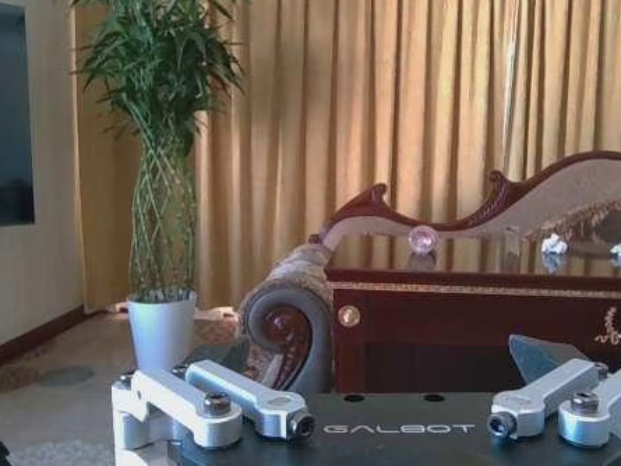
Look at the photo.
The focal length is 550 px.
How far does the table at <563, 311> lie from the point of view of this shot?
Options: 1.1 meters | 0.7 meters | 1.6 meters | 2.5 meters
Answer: 1.1 meters
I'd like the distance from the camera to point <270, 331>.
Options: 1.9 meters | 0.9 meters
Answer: 1.9 meters
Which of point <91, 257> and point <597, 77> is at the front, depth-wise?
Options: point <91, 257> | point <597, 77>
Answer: point <597, 77>
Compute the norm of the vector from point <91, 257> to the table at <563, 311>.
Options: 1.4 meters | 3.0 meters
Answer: 3.0 meters
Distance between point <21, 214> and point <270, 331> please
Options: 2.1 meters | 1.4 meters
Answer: 1.4 meters
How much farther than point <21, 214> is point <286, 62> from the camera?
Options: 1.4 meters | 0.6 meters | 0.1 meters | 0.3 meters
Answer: 0.6 meters
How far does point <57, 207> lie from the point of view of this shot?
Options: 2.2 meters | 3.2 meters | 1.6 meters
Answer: 3.2 meters
